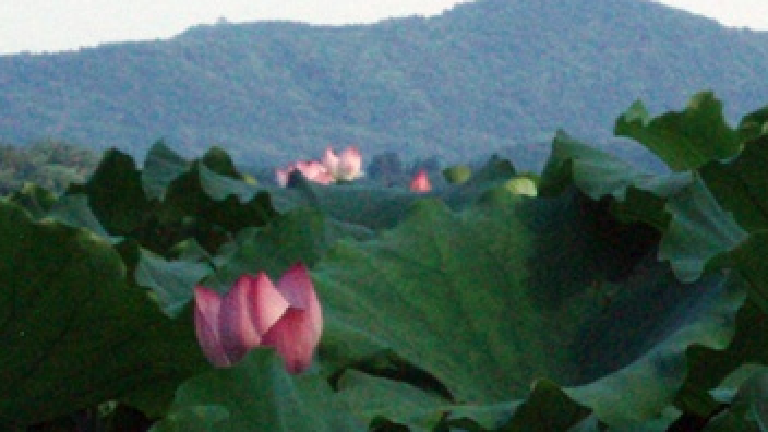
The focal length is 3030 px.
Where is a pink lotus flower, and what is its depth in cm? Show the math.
Location: (260, 319)
Edge pixels: (195, 321), (324, 315)
Apparent size = sqrt((324 - 195)**2 + (321 - 315)**2) = 129 px
Real size ~ 13.5 cm
Depth = focal length * real size / apparent size = 3030 * 13.5 / 129 = 317.1 cm
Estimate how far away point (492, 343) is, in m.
3.691
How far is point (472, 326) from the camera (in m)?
3.695
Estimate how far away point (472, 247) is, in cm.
373.8
